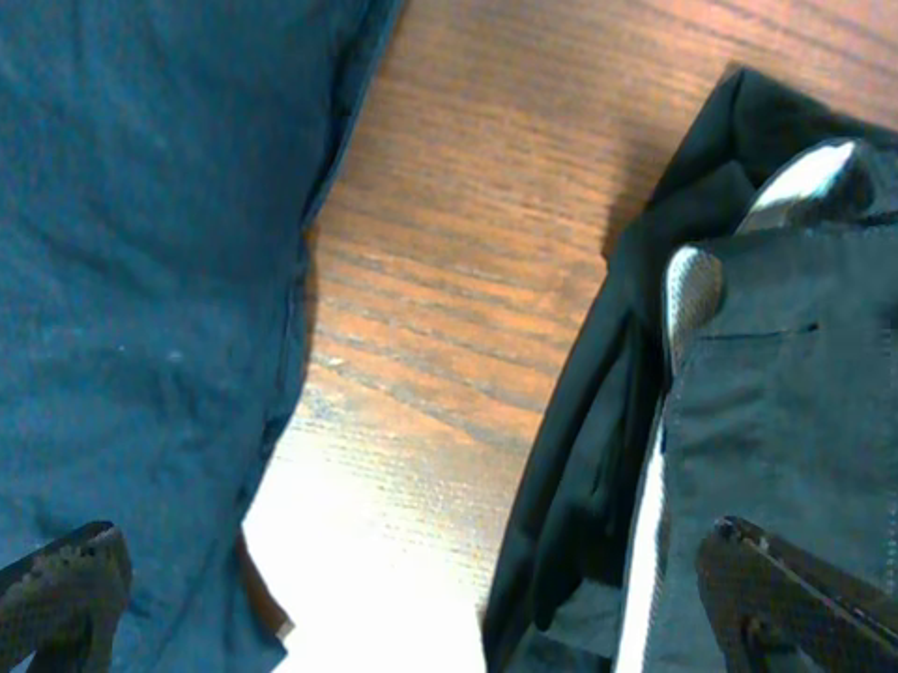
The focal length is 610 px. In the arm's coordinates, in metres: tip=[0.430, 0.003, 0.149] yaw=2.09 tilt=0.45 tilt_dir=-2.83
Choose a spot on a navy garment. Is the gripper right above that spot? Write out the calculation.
Navy garment: pixel (40, 281)
Spot straight below the gripper: (375, 413)
Gap right in the picture ~ -0.098 m
Gap up in the picture ~ 0.047 m
Picture right, in the arm's axes = (cos(yaw), sin(yaw)) = (cos(2.09), sin(2.09)) = (-0.496, 0.868)
Picture up, in the arm's axes = (-sin(yaw), cos(yaw)) = (-0.868, -0.496)
Move = gap right * picture right + gap up * picture up = -0.098 * (-0.496, 0.868) + 0.047 * (-0.868, -0.496) = (0.008, -0.108) m
New position = tip + move = (0.430, 0.003) + (0.008, -0.108) = (0.438, -0.105) m
Length of the move = sqrt(0.008**2 + (-0.108)**2) = 0.108 m
Lined up (within 0.02 m)? 0.108 >= 0.02, so no
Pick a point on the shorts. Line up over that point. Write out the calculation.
Shorts: pixel (825, 374)
Spot straight below the gripper: (375, 413)
Gap right in the picture ~ 0.187 m
Gap up in the picture ~ 0.017 m
Picture right, in the arm's axes = (cos(yaw), sin(yaw)) = (cos(2.09), sin(2.09)) = (-0.496, 0.868)
Picture up, in the arm's axes = (-sin(yaw), cos(yaw)) = (-0.868, -0.496)
Move = gap right * picture right + gap up * picture up = 0.187 * (-0.496, 0.868) + 0.017 * (-0.868, -0.496) = (-0.108, 0.154) m
New position = tip + move = (0.430, 0.003) + (-0.108, 0.154) = (0.322, 0.157) m
Length of the move = sqrt((-0.108)**2 + 0.154**2) = 0.188 m
Lined up to begin with (within 0.02 m)? 0.188 >= 0.02, so no
